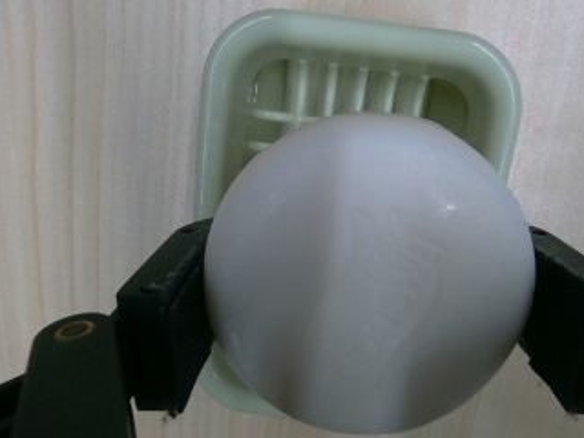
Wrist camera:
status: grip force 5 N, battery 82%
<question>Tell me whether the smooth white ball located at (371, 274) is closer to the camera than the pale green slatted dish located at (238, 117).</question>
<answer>Yep.</answer>
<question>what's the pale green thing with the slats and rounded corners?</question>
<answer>it looks like a plastic soap dish.</answer>
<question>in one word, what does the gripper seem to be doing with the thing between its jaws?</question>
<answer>holding</answer>
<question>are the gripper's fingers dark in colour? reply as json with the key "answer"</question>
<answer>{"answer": "yes"}</answer>
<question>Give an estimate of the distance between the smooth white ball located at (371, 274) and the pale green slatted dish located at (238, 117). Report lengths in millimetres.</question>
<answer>That's roughly 70 mm.</answer>
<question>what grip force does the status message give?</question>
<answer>5 N</answer>
